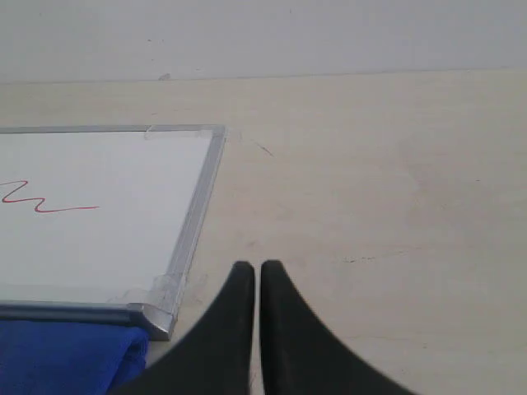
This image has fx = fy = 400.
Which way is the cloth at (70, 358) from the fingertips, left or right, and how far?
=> Left: 11.7cm
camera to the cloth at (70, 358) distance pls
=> 25.4cm
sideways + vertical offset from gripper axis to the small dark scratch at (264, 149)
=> Right: 0.8cm / down: 6.4cm
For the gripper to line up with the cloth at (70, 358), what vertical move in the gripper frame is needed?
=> Down: 12.0cm
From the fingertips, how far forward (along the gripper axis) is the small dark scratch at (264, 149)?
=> 37.5cm
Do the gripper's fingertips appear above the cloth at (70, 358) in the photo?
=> Yes
